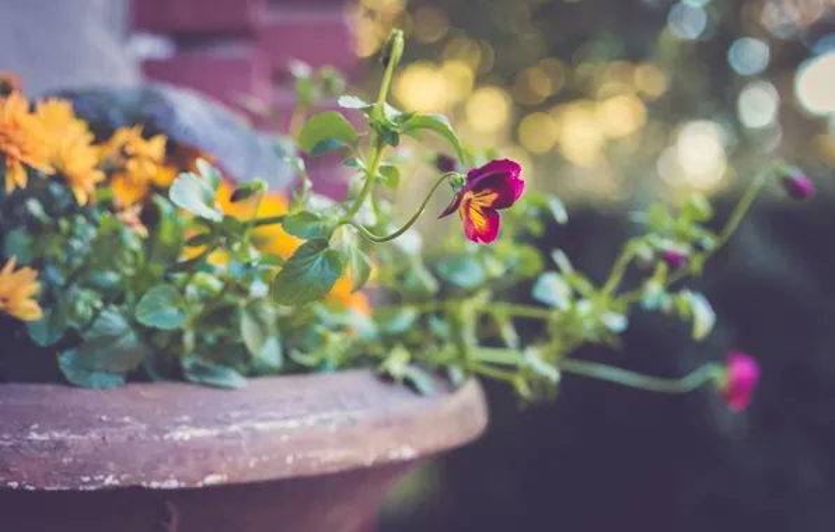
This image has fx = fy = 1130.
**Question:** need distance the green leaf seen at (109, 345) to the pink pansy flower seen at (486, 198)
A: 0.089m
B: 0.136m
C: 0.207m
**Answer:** B

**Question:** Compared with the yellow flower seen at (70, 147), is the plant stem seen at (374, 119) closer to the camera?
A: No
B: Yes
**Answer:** B

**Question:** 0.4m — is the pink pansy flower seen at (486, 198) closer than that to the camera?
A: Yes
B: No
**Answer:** A

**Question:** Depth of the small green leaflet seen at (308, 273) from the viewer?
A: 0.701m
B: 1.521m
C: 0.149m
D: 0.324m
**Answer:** D

